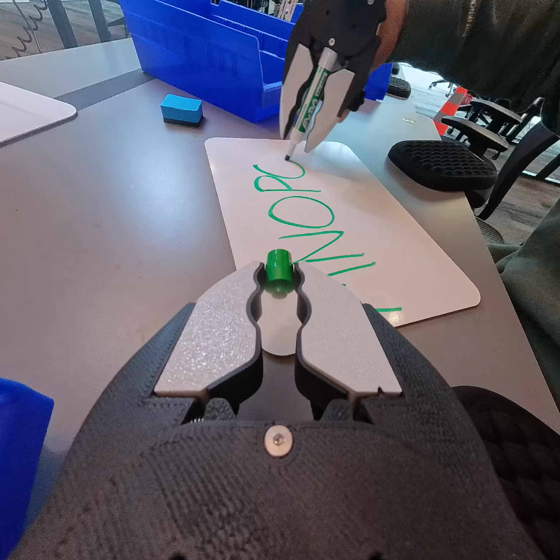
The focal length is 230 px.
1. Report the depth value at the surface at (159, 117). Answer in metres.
Approx. 0.347 m.
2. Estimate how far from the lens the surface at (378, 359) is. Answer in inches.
Approx. 2.9 in.
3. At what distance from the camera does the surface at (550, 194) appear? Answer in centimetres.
Approx. 222.9 cm.
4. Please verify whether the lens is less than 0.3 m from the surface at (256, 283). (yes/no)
Yes.
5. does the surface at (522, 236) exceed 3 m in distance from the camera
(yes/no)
No.
